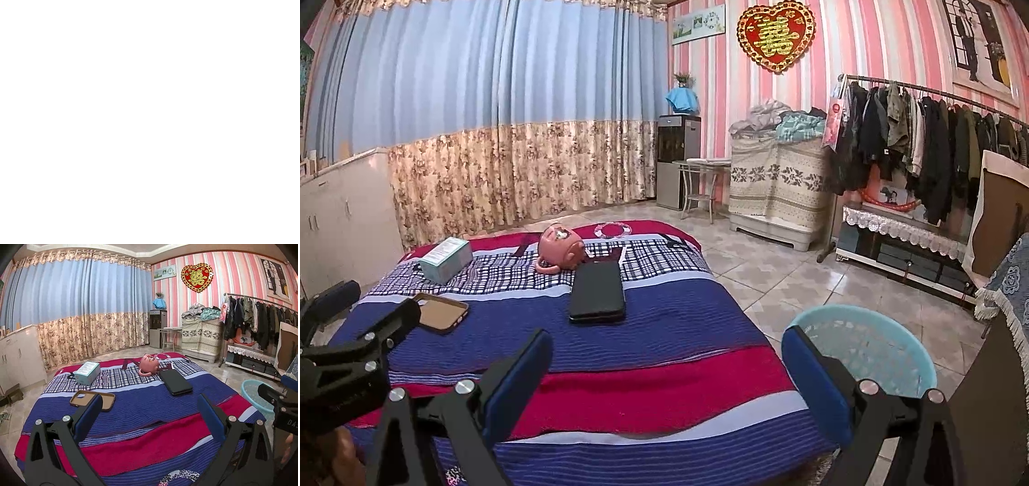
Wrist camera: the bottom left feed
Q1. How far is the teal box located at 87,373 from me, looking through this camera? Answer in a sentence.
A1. The distance from the camera to the teal box located at 87,373 is 0.40 m.

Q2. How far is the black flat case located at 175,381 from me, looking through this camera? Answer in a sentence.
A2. The distance from the camera to the black flat case located at 175,381 is 0.40 m.

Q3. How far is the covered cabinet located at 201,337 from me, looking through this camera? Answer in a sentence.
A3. The distance from the camera to the covered cabinet located at 201,337 is 1.95 m.

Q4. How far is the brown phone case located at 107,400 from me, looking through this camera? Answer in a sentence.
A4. The distance from the camera to the brown phone case located at 107,400 is 0.32 m.

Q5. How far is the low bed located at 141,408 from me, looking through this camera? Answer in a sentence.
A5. The distance from the camera to the low bed located at 141,408 is 0.30 m.

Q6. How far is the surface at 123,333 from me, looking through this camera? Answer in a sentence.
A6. The distance from the camera to the surface at 123,333 is 2.75 m.

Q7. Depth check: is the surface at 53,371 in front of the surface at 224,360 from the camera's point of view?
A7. yep

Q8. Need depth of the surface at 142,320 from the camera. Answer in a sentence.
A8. The surface at 142,320 sits 2.96 m from the camera.

